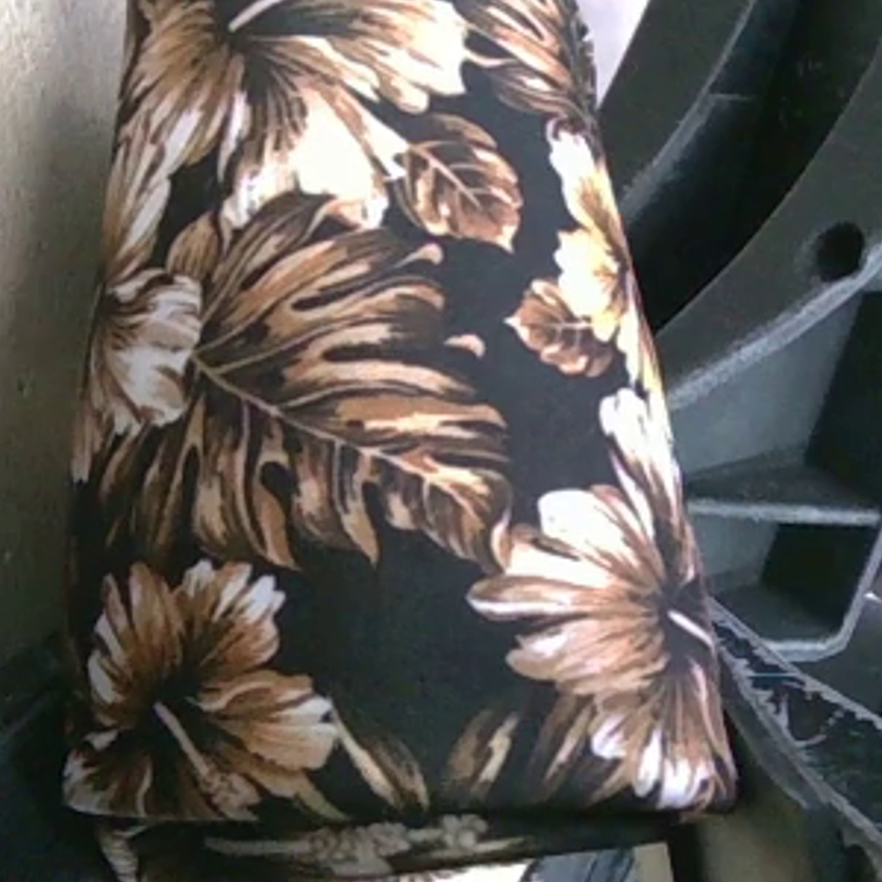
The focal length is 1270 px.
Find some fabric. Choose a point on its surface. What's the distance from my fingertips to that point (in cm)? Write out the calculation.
Where the fingertips would meet: at (405, 603), depth ≈ 14.8 cm
Fabric: at (395, 624), depth ≈ 8.7 cm
Ahead = object depth - fingertip depth = 8.7 - 14.8 = -6.1 cm
Right of the fingertips ≈ 0.3 cm
Down from the fingertips ≈ -0.9 cm
Distance = √(ahead² + right² + down²) = √((-6.1)² + 0.3² + (-0.9)²) = 6.2 cm
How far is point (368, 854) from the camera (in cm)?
9.3
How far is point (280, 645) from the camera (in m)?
0.087
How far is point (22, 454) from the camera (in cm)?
12.9
